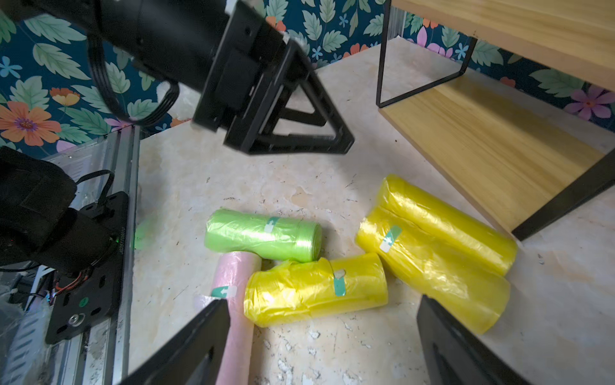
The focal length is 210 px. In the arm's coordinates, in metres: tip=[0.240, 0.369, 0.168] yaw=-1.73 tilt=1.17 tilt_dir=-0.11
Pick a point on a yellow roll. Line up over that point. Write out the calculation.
Yellow roll: at (316, 293)
Where the gripper would land: (336, 351)
Error right in the picture ≈ -0.014 m
Error up in the picture ≈ 0.038 m
Picture right, in the arm's axes = (cos(yaw), sin(yaw)) = (cos(-1.73), sin(-1.73)) = (-0.159, -0.987)
Picture up, in the arm's axes = (-sin(yaw), cos(yaw)) = (0.987, -0.159)
Move = error right × picture right + error up × picture up = -0.014 × (-0.159, -0.987) + 0.038 × (0.987, -0.159) = (0.040, 0.008) m
Target = tip + move = (0.240, 0.369) + (0.040, 0.008) = (0.280, 0.377) m
Distance to move = √(0.040² + 0.008²) = 0.041 m
Lined up before moving (within 0.02 m)? 0.041 ≥ 0.02, so no
